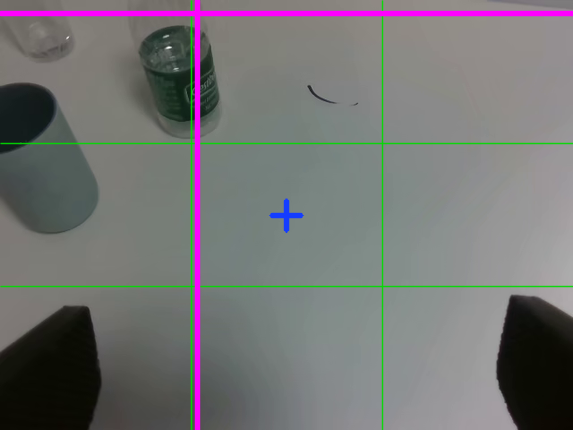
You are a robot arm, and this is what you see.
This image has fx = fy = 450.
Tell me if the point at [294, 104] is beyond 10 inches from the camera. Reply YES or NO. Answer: YES.
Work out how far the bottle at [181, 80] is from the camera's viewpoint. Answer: The bottle at [181, 80] sits 14.7 inches from the camera.
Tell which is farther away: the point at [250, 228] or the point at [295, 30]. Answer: Given the point at [250, 228] and the point at [295, 30], the farther one from the lens is the point at [295, 30].
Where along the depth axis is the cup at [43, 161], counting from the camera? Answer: The cup at [43, 161] has a depth from the camera of 12.2 inches.
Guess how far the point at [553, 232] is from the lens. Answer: The camera is separated from the point at [553, 232] by 14.2 inches.
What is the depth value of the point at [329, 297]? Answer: The depth of the point at [329, 297] is 12.8 inches.
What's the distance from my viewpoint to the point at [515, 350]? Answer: Looking through the camera, the point at [515, 350] is about 3.8 inches away.
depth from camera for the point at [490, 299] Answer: In camera coordinates, the point at [490, 299] has a depth of 12.8 inches.
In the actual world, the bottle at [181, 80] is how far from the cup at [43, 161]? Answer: distance from the bottle at [181, 80] to the cup at [43, 161] is roughly 4.9 inches
